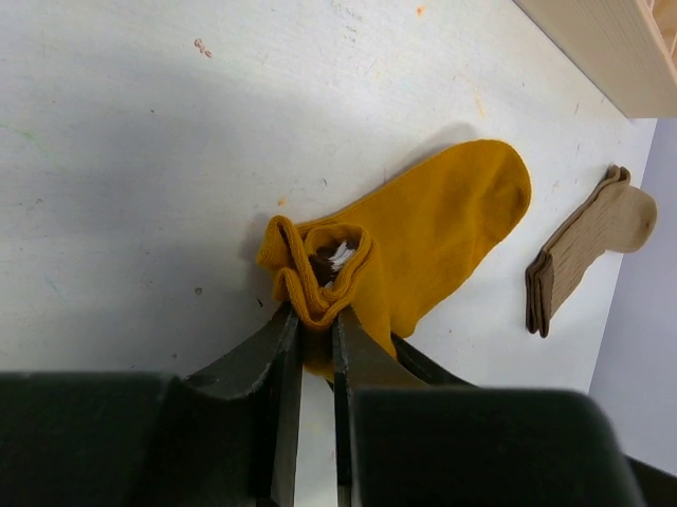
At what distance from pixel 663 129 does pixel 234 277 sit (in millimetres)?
634

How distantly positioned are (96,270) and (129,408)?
0.098 m

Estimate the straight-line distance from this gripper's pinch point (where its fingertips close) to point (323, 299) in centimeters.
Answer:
1.4

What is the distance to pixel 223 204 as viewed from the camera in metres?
0.138

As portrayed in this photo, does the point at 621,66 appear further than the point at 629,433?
No

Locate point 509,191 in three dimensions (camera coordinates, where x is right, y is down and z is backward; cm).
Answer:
(9.4, -3.5, -22.4)

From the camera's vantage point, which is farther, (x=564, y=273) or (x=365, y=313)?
(x=564, y=273)

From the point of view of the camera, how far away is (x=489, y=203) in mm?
226

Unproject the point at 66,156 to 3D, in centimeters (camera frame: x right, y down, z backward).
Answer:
(-6.9, -2.6, -10.5)

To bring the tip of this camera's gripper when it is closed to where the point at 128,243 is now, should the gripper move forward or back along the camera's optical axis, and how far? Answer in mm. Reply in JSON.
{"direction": "back", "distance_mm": 29}

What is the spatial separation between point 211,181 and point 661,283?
638 millimetres

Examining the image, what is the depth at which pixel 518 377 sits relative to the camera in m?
0.374

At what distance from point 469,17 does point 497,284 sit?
0.577 ft

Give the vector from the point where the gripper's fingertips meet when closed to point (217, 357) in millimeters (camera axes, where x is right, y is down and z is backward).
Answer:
(-37, 19, -1)

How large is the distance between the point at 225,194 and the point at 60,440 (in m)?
0.114

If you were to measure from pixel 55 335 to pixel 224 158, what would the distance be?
7.1 centimetres

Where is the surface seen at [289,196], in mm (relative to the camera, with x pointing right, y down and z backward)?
(-18, -22, -156)

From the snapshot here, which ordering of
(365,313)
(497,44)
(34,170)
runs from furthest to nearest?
(497,44) → (365,313) → (34,170)

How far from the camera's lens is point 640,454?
58.5cm

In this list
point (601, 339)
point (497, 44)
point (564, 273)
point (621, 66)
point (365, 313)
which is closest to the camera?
point (365, 313)

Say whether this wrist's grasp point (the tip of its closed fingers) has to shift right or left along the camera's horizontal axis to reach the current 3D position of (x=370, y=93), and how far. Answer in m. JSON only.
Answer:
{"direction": "right", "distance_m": 0.020}

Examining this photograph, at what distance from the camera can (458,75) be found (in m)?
0.211

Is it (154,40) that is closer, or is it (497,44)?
(154,40)

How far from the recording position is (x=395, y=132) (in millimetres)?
188

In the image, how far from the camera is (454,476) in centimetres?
2.9

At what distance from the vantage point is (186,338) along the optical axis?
0.459ft

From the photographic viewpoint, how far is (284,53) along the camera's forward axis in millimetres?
141
